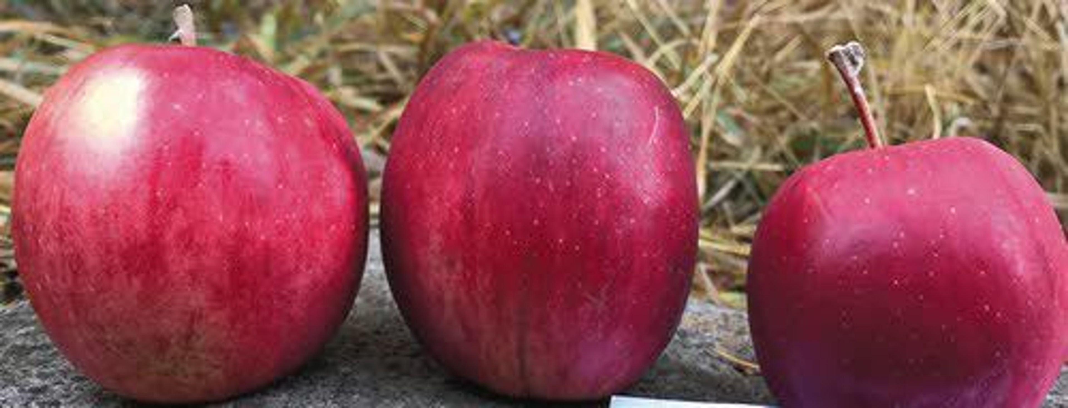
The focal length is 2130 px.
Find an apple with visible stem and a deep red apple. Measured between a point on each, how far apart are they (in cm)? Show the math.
Apple with visible stem: pixel (188, 220), depth ≈ 43.3 cm
Deep red apple: pixel (539, 218), depth ≈ 44.5 cm
Gap in the image plane ≈ 7.2 cm
Depth gap = 44.5 - 43.3 = 1.2 cm
Distance = √(gap in the image plane² + depth gap²) = √(7.2² + 1.2²) = 7.3 cm
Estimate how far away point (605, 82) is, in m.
0.454
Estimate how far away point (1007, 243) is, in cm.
43.1
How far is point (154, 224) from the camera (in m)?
0.432
